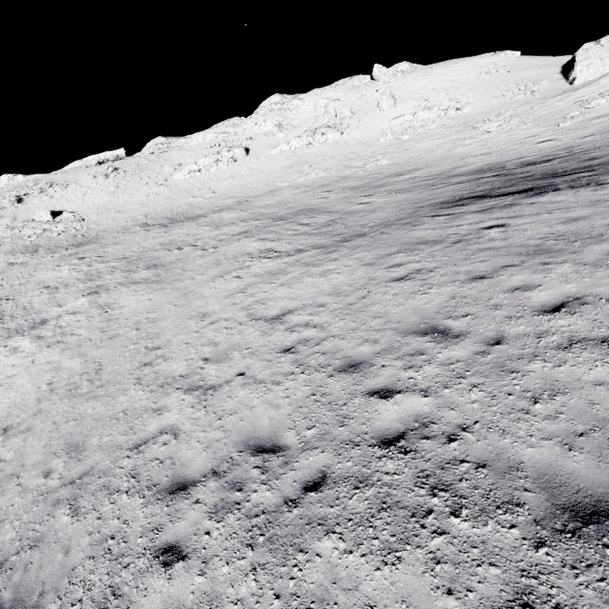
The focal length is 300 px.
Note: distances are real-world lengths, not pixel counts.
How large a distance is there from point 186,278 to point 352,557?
16571mm

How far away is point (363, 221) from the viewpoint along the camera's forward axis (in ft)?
56.2

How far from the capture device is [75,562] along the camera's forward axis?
5078mm

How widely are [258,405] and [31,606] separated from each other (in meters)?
4.49

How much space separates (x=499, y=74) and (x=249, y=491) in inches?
2483

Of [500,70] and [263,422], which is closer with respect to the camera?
[263,422]

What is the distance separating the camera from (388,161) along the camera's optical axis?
117 ft

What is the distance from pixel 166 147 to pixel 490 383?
230 ft

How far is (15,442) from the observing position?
9.30m

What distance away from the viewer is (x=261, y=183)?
41.7m

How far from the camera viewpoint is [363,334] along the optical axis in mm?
7668

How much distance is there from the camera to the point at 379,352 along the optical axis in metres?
6.80

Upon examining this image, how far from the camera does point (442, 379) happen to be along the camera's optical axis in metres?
5.48

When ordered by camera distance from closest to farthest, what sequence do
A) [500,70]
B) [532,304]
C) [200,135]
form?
[532,304], [500,70], [200,135]

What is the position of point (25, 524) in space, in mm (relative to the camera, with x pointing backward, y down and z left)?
(-6340, 4586, 5815)

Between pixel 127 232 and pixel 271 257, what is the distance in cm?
2557

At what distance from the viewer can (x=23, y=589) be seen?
501cm

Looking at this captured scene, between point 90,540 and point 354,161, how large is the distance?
139ft

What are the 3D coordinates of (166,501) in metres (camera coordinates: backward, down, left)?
(-5.45, 3.54, 2.48)

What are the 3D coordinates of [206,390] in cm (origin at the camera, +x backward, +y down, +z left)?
(-815, 230, 261)

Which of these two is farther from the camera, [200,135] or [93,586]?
[200,135]

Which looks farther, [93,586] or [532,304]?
[532,304]

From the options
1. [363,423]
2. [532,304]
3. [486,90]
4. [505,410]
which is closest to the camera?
[505,410]
